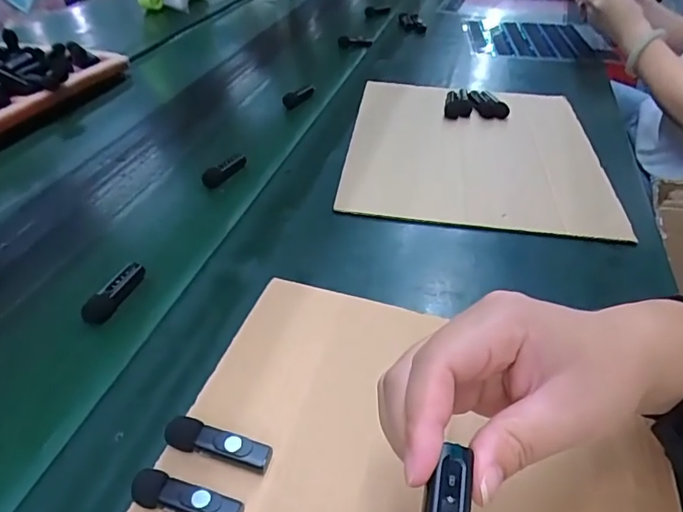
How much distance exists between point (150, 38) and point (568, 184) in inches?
39.98

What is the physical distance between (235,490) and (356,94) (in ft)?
2.006

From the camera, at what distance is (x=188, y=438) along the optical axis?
0.987 feet

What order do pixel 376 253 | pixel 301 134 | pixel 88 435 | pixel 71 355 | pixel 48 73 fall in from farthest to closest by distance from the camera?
pixel 48 73 → pixel 301 134 → pixel 376 253 → pixel 71 355 → pixel 88 435

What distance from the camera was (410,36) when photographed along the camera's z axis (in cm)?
91.8

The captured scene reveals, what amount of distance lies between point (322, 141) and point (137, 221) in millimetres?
262

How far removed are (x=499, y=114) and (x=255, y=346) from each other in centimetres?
48.7

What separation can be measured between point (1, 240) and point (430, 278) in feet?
1.421

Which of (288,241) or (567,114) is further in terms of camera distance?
(567,114)

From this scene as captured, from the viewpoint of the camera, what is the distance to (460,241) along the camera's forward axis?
48.0 cm

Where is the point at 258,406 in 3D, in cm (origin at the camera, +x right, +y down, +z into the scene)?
(-5.5, 9.9, 33.0)

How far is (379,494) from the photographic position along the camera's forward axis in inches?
11.18

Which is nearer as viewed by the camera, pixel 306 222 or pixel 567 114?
pixel 306 222

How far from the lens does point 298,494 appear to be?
0.287 m

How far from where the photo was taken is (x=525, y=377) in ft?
0.657

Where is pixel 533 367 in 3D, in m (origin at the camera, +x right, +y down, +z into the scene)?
(0.076, 0.044, 0.198)

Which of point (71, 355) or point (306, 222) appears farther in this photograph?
point (306, 222)

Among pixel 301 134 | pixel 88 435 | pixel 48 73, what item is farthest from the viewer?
pixel 48 73

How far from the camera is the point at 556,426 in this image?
18.7 cm

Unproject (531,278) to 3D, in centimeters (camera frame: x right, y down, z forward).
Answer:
(17.1, 2.0, 45.1)

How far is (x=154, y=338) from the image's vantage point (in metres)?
0.375

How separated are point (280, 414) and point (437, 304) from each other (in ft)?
0.532

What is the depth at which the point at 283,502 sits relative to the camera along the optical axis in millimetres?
283
